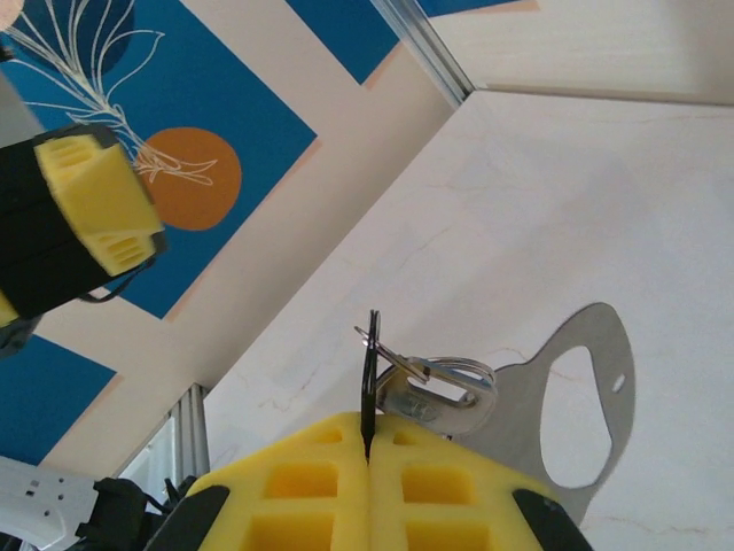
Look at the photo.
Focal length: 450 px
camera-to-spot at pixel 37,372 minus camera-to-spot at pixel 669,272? about 377 mm
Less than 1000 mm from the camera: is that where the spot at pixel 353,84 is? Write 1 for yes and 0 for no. 1
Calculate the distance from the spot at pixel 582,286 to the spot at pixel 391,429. about 374 mm
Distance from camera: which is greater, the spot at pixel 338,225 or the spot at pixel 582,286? the spot at pixel 338,225
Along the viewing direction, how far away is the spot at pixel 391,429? about 83 mm
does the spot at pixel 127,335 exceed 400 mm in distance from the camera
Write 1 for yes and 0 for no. 1
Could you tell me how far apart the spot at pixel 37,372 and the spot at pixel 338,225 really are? about 560 mm
